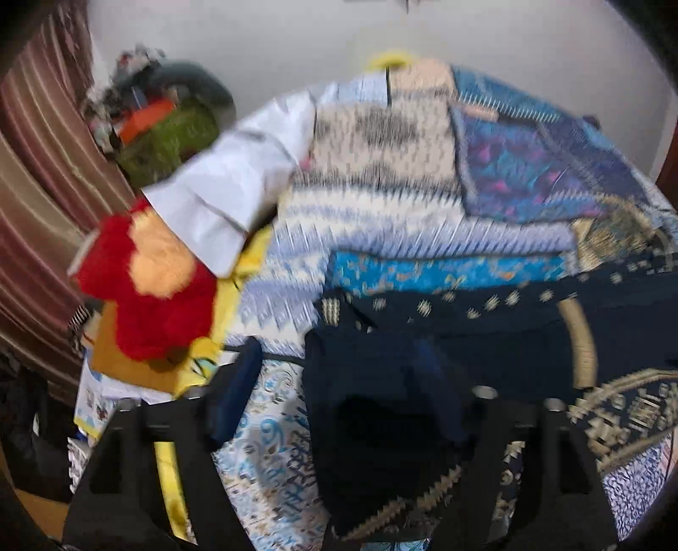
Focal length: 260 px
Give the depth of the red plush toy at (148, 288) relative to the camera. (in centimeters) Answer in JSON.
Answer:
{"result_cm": 27.1}
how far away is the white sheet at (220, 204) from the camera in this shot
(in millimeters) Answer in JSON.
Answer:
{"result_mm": 343}
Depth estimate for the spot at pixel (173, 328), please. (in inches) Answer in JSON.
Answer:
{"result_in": 10.7}
